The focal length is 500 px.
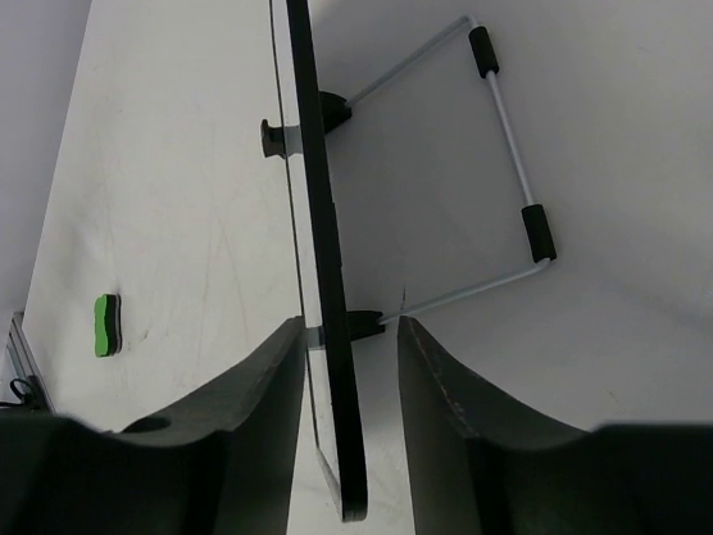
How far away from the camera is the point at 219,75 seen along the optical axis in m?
0.481

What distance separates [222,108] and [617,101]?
355 millimetres

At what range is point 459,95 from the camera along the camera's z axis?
28.2cm

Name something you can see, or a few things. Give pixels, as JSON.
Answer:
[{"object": "wire stand", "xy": [507, 123]}]

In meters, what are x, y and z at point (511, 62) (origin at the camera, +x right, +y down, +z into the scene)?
(0.081, -0.107, 0.262)

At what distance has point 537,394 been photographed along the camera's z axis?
23.4cm

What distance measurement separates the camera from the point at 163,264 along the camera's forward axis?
52.5 cm

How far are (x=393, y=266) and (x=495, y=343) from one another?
81mm

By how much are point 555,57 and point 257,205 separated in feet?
0.826

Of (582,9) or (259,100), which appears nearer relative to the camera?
(582,9)

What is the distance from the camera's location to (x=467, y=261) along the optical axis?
268 mm

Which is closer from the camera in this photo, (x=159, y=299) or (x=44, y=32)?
(x=159, y=299)

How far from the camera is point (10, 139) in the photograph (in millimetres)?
859

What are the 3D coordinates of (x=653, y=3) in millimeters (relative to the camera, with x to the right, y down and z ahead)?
(129, -115, 217)

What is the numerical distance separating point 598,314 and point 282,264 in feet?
0.753

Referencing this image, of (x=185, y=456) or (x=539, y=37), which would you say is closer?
(x=185, y=456)

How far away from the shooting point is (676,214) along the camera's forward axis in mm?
202

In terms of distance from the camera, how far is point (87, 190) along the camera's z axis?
728 millimetres
